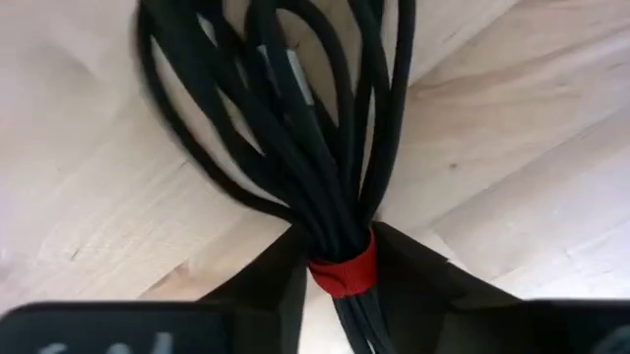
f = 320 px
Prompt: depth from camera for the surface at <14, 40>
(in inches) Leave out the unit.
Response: 2.7

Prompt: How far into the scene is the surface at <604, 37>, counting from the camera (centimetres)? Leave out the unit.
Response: 7.6

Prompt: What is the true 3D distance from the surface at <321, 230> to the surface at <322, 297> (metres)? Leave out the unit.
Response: 0.046

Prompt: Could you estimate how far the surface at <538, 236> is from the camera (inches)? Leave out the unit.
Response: 4.5

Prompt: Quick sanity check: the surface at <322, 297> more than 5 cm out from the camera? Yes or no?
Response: yes

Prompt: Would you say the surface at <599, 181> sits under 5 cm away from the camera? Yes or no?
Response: no

